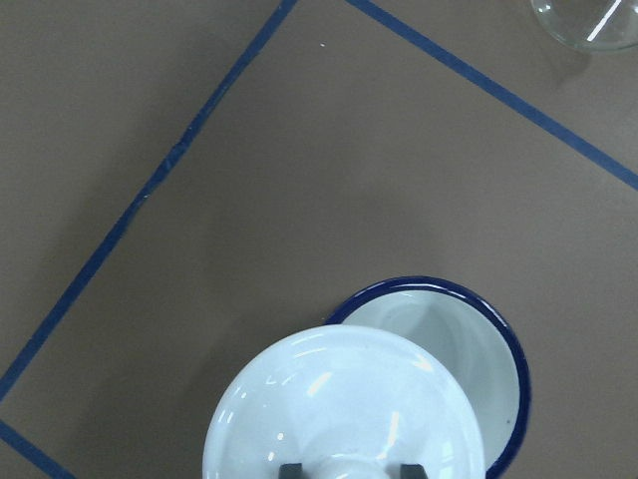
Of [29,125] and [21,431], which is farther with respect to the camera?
[29,125]

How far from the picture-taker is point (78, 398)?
32.7 centimetres

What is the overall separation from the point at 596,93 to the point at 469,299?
0.21m

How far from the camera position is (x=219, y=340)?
1.100 feet

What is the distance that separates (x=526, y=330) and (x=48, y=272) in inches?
13.22

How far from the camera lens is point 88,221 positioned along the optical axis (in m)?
0.34

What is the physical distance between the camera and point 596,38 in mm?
360

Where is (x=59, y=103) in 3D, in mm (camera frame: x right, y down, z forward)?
(-220, -99, 352)

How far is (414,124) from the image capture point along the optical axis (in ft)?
1.16

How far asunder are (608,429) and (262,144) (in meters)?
0.31

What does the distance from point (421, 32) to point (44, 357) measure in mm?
351

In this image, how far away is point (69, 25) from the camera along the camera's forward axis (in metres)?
0.36

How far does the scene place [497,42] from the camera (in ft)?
1.18

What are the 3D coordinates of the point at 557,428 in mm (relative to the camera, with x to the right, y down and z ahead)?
(135, 130, 335)

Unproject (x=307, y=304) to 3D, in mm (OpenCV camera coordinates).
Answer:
(-38, 45, 340)

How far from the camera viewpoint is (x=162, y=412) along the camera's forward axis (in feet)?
1.08

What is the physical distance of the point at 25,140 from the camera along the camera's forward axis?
1.145 feet

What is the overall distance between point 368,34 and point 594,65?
16.9 cm

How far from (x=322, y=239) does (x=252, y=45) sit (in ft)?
0.50
